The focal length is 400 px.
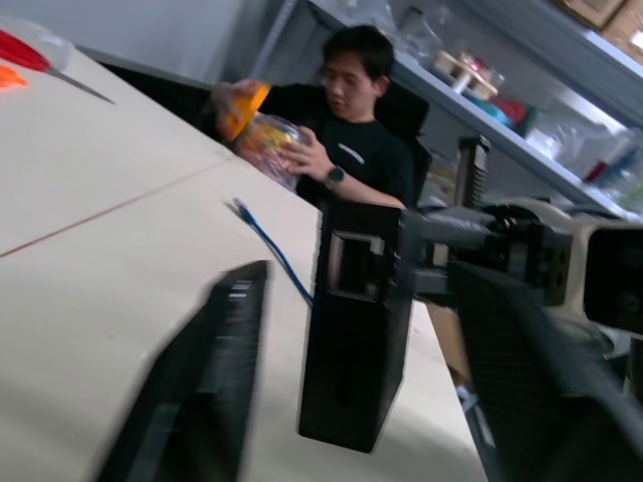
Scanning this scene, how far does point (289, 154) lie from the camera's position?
2.792 feet

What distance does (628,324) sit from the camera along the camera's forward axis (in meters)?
0.145

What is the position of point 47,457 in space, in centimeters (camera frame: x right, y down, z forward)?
(-11.1, 8.7, 15.7)

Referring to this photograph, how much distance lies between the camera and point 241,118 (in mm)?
853

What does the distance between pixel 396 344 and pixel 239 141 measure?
817 mm

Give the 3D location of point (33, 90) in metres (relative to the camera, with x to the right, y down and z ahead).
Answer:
(-0.318, -0.167, 0.429)

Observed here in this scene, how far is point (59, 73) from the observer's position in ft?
1.686

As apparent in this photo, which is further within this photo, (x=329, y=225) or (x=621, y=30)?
(x=621, y=30)

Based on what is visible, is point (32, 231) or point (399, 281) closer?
point (399, 281)

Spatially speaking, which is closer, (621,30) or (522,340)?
(522,340)

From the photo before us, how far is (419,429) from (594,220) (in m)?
0.232

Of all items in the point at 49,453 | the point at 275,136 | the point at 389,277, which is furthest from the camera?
the point at 275,136

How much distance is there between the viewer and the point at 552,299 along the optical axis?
0.153 m

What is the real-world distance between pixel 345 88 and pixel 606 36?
39.06 inches

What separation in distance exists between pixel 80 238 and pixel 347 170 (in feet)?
2.556

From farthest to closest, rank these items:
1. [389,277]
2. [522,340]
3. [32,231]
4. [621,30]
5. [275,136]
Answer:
[621,30] → [275,136] → [32,231] → [389,277] → [522,340]

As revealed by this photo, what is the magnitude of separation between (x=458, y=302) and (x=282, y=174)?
78.6cm

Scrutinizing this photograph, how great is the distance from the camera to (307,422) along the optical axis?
10.7cm

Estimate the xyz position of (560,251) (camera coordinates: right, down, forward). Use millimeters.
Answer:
(93, 4, 154)

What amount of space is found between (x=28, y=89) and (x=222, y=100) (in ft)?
1.609

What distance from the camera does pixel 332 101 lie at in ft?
3.222

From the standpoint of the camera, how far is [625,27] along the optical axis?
4.210 feet

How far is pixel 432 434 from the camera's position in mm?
327
